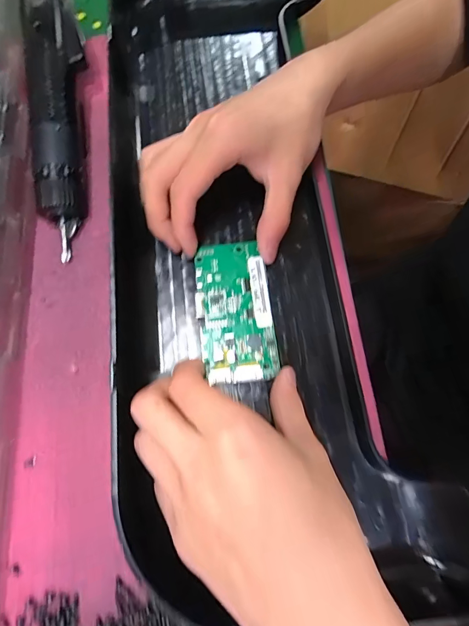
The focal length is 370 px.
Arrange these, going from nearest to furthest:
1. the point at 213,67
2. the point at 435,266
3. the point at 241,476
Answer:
the point at 241,476
the point at 213,67
the point at 435,266

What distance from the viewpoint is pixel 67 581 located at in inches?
8.07

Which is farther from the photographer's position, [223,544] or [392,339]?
[392,339]

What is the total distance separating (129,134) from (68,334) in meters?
0.171

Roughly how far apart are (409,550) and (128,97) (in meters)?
0.368

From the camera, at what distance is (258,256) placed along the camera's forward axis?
254 millimetres

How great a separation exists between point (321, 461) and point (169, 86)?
12.75 inches

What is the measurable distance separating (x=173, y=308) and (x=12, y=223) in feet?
0.422

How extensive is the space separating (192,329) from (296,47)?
0.986ft

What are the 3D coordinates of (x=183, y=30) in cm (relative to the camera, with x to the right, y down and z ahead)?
(-4.9, -27.0, 35.3)

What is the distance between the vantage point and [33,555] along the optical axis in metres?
0.209

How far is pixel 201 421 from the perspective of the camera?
171 millimetres

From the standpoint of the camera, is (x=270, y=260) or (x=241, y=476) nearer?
(x=241, y=476)

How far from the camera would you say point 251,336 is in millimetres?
238

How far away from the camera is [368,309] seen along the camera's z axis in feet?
1.432

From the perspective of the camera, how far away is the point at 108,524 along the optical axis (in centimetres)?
21.2

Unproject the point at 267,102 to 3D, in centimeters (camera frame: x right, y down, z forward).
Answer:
(2.0, -13.0, 22.7)

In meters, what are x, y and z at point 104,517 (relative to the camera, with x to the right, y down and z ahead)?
(-0.075, 0.119, 0.214)

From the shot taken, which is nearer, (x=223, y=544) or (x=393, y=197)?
(x=223, y=544)

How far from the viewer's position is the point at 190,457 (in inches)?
6.47

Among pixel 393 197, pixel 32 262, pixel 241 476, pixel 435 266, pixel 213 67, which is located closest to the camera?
pixel 241 476

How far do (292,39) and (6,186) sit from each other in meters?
0.286

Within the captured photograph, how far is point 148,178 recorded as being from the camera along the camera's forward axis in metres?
0.236
